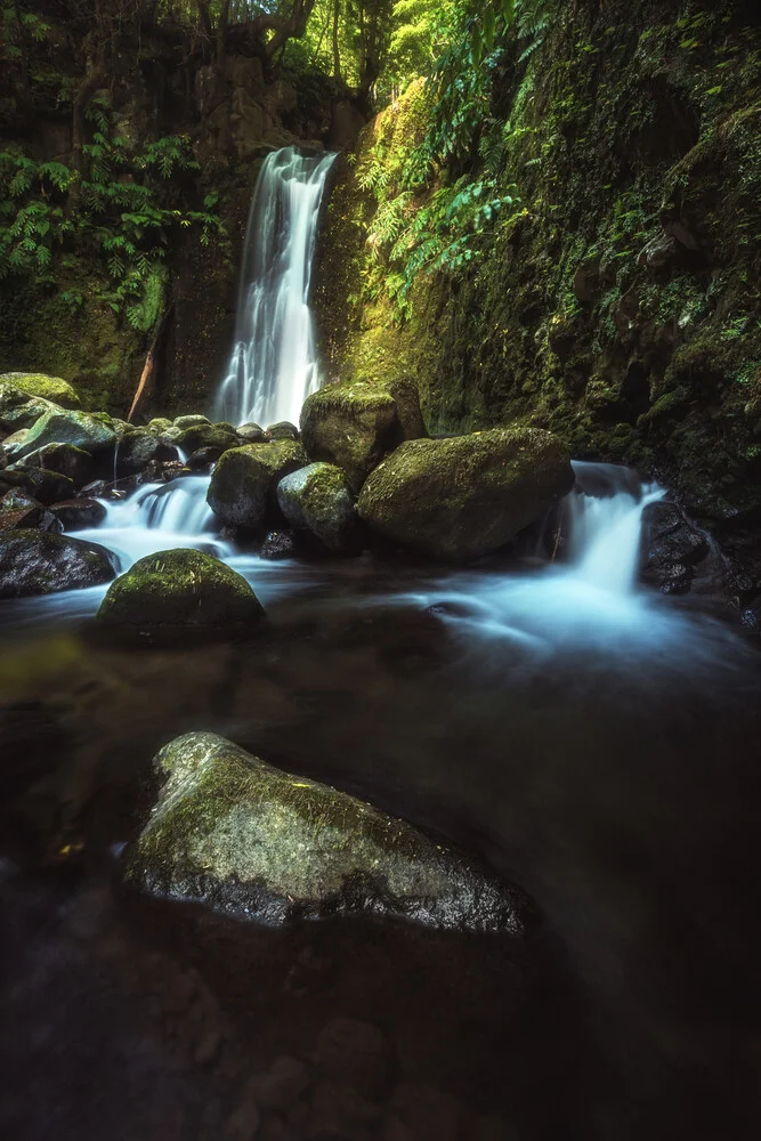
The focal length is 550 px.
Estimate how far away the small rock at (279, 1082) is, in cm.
132.5
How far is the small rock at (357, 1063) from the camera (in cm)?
139.0
